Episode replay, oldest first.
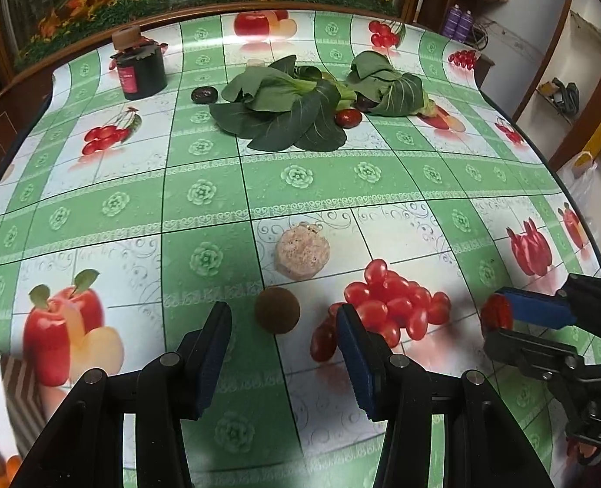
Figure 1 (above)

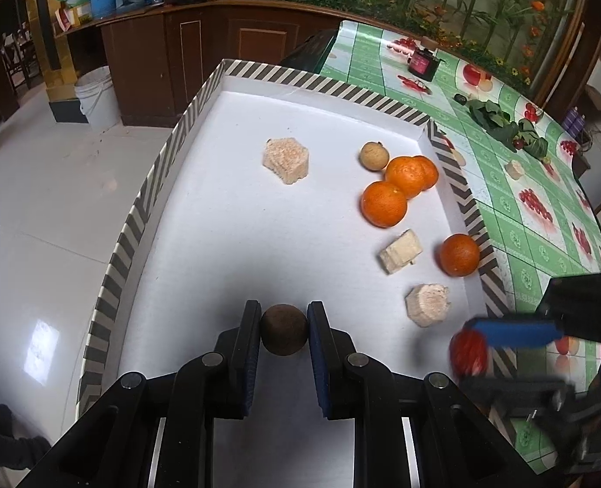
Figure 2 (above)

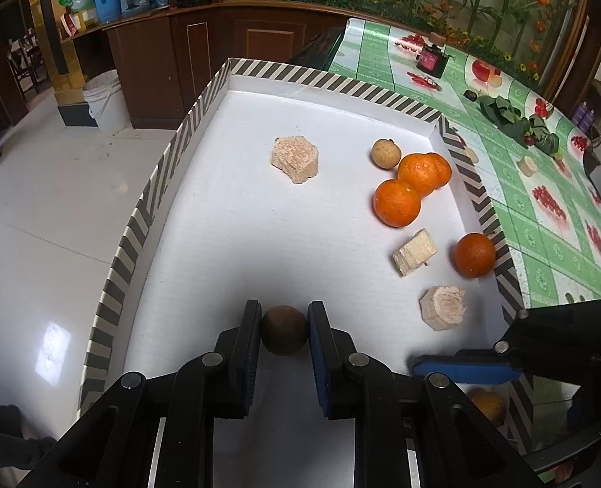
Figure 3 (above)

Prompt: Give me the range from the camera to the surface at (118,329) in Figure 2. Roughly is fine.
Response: 96 mm

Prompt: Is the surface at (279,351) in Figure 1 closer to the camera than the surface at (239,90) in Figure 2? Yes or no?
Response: yes

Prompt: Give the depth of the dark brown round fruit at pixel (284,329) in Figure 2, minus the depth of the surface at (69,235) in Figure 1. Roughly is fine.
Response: -31 mm

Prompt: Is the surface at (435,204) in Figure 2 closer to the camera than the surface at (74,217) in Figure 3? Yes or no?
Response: yes

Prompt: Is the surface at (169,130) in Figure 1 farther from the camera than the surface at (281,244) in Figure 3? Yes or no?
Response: yes

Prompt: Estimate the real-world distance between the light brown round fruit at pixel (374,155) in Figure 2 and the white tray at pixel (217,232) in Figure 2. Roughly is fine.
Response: 134 mm

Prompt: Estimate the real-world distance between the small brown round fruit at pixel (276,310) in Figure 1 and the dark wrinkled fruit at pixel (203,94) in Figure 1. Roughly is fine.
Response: 219 mm

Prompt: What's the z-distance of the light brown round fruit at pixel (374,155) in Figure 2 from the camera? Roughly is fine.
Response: 199 mm

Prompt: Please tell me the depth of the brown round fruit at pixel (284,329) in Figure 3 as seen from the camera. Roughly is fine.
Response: 110 mm

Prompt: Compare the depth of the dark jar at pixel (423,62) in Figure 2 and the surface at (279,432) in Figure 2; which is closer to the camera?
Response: the surface at (279,432) in Figure 2

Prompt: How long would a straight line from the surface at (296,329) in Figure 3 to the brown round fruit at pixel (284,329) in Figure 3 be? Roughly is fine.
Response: 5 mm

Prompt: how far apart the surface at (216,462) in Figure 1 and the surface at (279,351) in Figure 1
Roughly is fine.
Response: 69 mm

